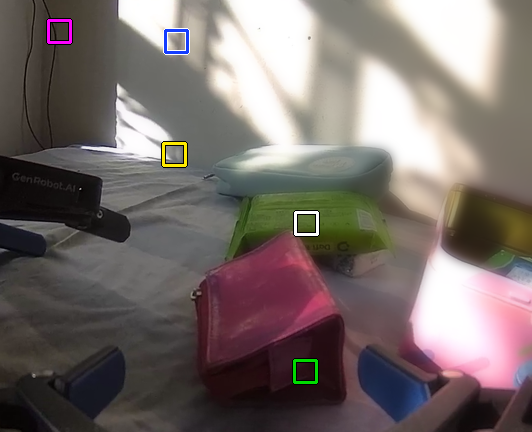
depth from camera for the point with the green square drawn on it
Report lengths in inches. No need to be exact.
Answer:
7
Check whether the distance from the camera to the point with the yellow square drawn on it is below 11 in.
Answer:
no
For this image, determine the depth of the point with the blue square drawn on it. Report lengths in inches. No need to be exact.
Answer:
23
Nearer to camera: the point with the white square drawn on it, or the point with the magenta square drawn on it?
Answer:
point with the white square drawn on it
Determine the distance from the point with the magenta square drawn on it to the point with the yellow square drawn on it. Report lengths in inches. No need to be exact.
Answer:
16
